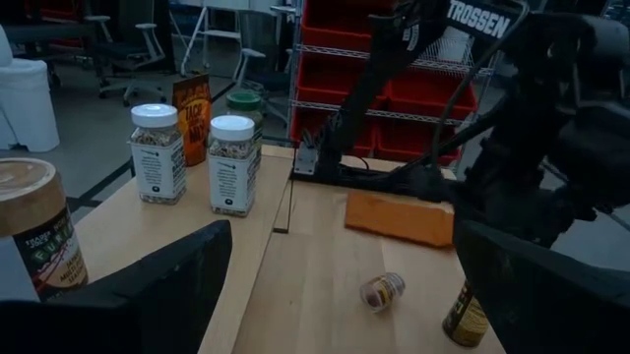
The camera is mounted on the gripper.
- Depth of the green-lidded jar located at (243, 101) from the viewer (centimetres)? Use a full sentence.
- Looking through the camera, the green-lidded jar located at (243, 101) is about 39.6cm away.
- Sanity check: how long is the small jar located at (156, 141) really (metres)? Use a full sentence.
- A ruler laid along the small jar located at (156, 141) would read about 0.109m.
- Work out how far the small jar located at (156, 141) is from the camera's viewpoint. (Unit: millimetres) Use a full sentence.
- The distance from the camera to the small jar located at (156, 141) is 328mm.
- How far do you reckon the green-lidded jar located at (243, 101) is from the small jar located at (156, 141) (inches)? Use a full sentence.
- distance from the green-lidded jar located at (243, 101) to the small jar located at (156, 141) is roughly 4.6in
